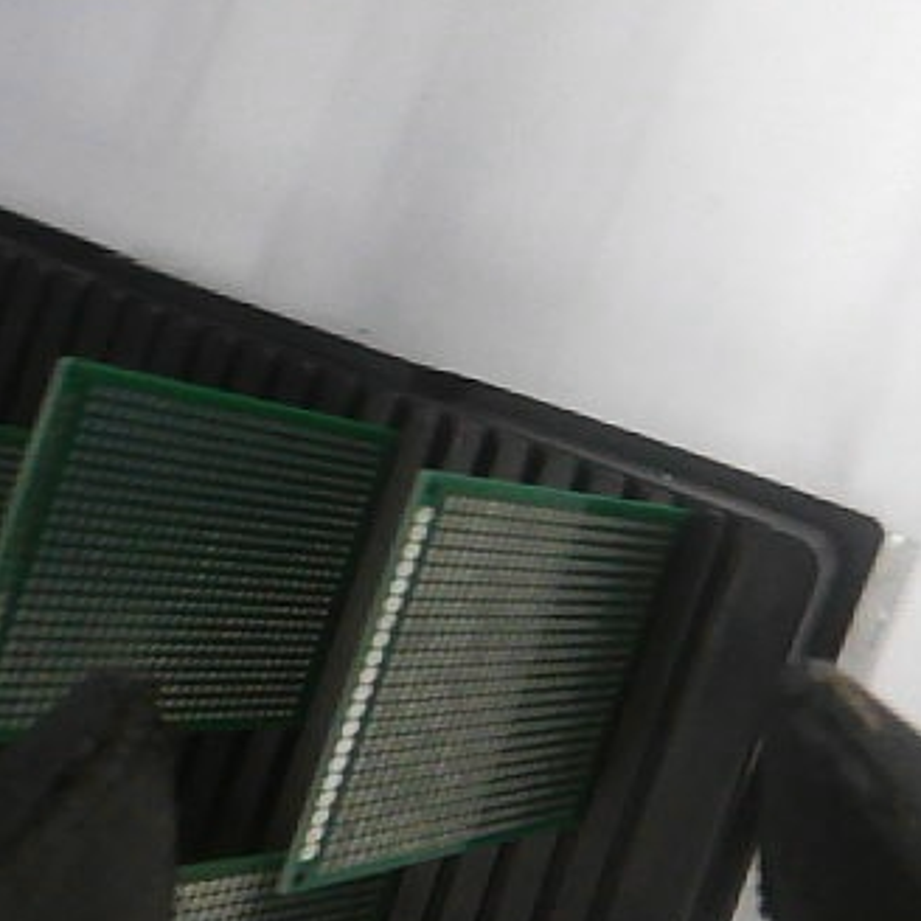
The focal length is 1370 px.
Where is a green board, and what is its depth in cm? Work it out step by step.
Pixel: (495, 652)
Edge pixels: (430, 858), (549, 489)
Span in pixels = √((549 − 430)² + (858 − 489)²) = 388 px
True span ≈ 6.0 cm
Distance = focal length × true span ÷ span in pixels = 1370 × 6.0 ÷ 388 = 21.2 cm
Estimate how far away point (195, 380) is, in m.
0.28
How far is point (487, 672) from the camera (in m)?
0.21
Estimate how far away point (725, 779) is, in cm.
23.7
